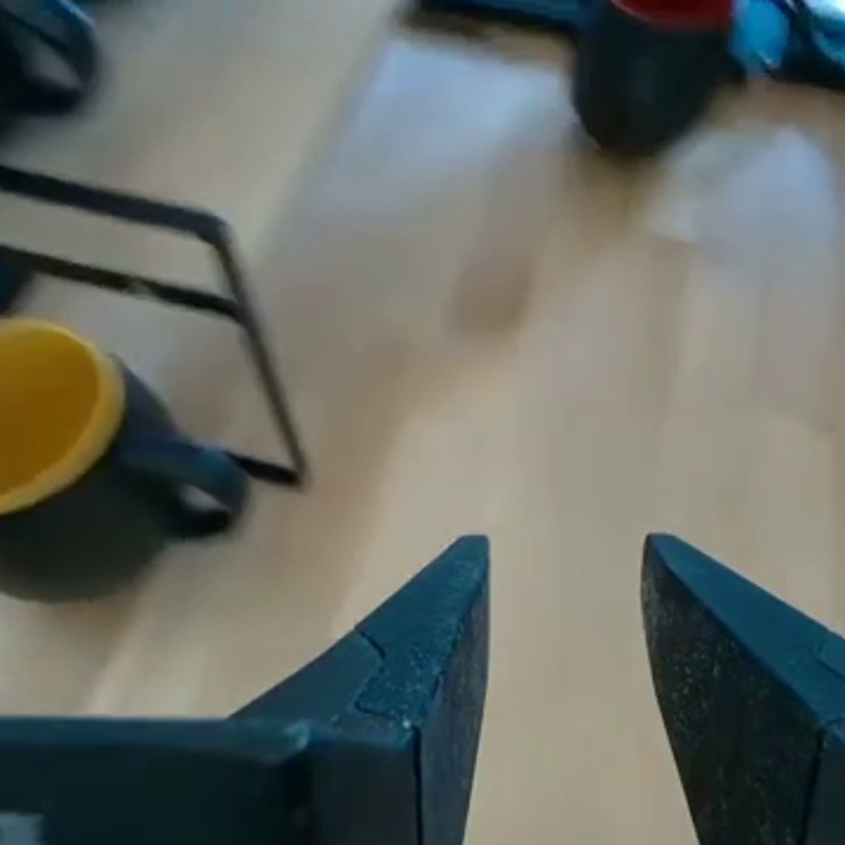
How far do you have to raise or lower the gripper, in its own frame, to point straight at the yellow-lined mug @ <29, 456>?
down 6.9 centimeters
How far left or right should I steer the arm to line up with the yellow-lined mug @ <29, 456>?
left 21.6 centimeters
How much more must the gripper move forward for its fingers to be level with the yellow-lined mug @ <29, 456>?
21.2 centimeters
